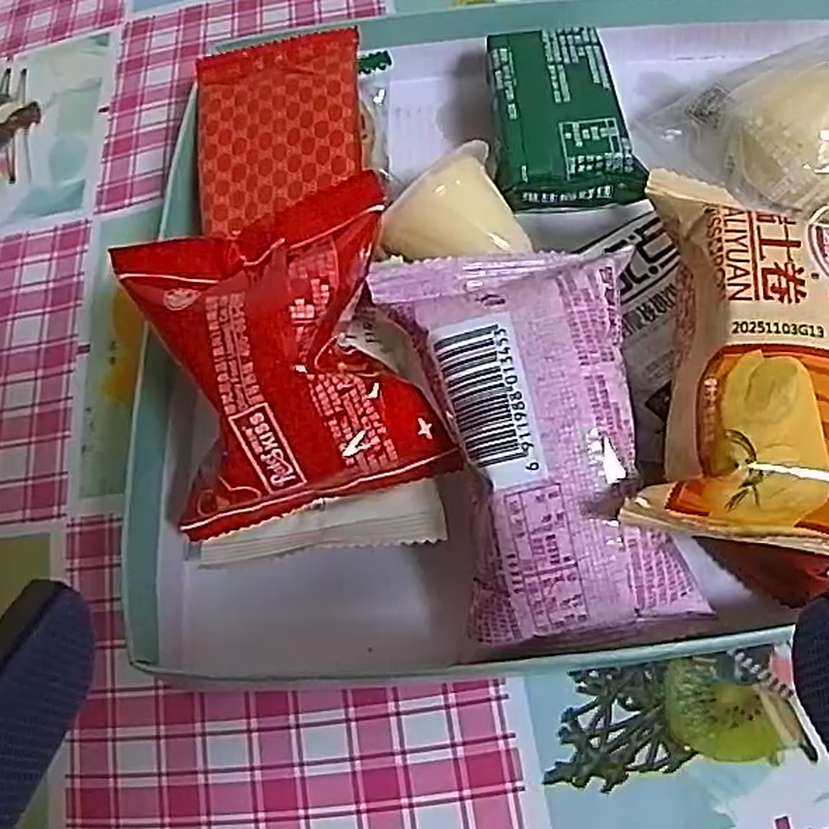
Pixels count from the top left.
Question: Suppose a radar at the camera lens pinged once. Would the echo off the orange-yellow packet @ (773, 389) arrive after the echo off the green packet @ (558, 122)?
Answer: No

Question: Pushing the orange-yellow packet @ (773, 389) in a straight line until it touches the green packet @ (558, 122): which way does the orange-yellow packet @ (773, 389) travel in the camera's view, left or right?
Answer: Left

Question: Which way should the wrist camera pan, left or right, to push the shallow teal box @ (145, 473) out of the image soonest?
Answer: Right

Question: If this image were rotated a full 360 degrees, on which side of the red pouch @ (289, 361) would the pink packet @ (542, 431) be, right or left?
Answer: Right

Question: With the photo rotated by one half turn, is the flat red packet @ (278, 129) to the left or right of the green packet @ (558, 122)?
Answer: Right

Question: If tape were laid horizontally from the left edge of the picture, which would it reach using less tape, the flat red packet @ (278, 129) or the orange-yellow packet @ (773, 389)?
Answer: The flat red packet

